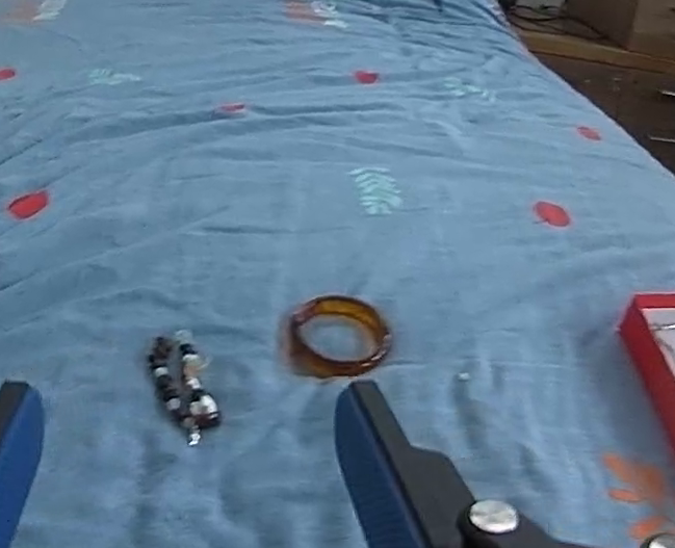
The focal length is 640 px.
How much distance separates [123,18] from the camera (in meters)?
1.055

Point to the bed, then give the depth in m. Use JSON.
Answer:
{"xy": [156, 149], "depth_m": 0.668}

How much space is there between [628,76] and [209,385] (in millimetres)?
1785

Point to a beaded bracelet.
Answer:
(184, 386)

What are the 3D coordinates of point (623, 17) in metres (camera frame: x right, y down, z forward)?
(0.909, -0.737, 1.699)

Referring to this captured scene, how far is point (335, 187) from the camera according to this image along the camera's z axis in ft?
2.167

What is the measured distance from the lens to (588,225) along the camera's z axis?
0.680 meters

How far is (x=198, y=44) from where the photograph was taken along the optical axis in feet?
3.184

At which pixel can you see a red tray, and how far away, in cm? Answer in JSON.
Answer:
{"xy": [657, 389], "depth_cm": 47.3}

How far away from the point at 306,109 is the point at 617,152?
47.3 cm

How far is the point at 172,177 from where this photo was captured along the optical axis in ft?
2.042

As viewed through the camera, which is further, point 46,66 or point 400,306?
point 46,66

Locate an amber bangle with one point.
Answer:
(339, 351)

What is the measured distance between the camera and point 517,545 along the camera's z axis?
0.077m

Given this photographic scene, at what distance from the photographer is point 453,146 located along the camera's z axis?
0.792 metres

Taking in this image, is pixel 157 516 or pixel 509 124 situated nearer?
pixel 157 516

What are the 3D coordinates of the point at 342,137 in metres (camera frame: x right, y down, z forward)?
(0.009, -0.163, 0.759)

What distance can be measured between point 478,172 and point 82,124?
47.3 centimetres

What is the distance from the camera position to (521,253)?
61.3 centimetres

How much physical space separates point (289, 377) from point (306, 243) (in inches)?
6.25

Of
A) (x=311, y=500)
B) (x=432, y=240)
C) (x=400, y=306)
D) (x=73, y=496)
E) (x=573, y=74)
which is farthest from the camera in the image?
(x=573, y=74)
